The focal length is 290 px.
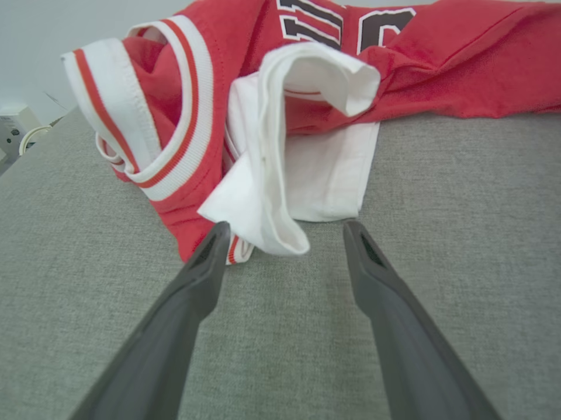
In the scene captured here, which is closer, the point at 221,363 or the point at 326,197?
the point at 221,363

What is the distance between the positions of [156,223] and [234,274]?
0.06m

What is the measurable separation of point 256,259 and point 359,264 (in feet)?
0.23

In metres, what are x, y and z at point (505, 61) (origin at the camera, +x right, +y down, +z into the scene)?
(0.136, -0.090, 0.166)

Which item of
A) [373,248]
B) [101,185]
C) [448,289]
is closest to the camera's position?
[373,248]

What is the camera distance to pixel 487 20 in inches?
6.24

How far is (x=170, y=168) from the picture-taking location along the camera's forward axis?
0.423 ft

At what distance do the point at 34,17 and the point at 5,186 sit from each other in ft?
1.62

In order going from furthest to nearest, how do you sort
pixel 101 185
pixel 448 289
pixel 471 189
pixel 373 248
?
pixel 101 185 → pixel 471 189 → pixel 448 289 → pixel 373 248

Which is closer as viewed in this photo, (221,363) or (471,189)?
(221,363)

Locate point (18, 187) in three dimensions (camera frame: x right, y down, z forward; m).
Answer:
(-0.192, -0.016, 0.204)

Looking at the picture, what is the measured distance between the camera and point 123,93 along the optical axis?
11.6 cm

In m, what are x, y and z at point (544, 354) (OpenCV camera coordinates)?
(0.101, 0.056, 0.106)

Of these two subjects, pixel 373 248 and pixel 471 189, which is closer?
pixel 373 248

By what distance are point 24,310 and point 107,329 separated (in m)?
0.05

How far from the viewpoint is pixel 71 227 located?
169 mm

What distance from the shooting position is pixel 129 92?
116 millimetres

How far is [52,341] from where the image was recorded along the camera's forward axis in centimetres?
13.5

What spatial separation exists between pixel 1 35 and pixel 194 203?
699 mm

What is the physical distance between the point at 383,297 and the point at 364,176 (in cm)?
9.4

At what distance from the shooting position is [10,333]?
5.48 inches

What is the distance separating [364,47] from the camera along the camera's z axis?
0.620ft

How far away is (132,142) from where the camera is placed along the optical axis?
124mm
